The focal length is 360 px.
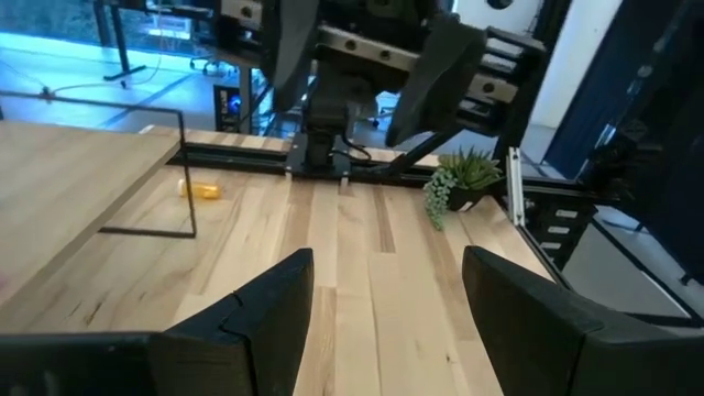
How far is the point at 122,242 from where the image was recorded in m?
0.476

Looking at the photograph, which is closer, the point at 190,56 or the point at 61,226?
the point at 61,226

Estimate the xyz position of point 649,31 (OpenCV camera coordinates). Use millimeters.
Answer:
(2008, -1162, 2409)

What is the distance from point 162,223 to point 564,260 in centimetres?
83.5

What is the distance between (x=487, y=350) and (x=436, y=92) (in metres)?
0.118

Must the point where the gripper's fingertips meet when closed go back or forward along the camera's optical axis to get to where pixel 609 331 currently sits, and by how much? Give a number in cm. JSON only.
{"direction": "back", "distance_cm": 5.2}

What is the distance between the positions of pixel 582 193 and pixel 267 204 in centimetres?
65.8

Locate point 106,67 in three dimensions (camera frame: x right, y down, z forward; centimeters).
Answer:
(-253.3, -135.8, 357.7)

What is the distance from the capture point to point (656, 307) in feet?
6.008

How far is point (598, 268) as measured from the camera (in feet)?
6.772

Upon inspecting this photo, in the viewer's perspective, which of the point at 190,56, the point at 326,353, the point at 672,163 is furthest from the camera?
the point at 190,56

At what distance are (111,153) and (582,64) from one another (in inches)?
157.04

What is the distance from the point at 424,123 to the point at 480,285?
0.095m

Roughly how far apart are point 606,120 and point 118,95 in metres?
4.147

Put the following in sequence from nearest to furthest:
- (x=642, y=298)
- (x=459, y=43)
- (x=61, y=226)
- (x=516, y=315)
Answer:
1. (x=516, y=315)
2. (x=459, y=43)
3. (x=61, y=226)
4. (x=642, y=298)

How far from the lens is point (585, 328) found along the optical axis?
5.9 cm

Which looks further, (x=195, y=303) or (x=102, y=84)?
(x=102, y=84)

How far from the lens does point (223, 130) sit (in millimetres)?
2506

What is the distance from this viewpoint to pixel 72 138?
39.6 centimetres

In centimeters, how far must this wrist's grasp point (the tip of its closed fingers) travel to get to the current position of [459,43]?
11.9

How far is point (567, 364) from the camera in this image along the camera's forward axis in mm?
61

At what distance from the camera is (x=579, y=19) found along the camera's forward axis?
3.285 metres

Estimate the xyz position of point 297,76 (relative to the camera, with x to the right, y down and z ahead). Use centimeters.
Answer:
(-2.4, -5.3, 15.0)

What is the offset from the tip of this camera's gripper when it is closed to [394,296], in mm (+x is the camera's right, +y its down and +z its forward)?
(39, 103, 346)

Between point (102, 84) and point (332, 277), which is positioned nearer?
point (332, 277)

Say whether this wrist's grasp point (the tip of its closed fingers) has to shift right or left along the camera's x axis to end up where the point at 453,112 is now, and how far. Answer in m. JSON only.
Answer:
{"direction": "right", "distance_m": 0.041}

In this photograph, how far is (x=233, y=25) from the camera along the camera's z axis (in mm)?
206
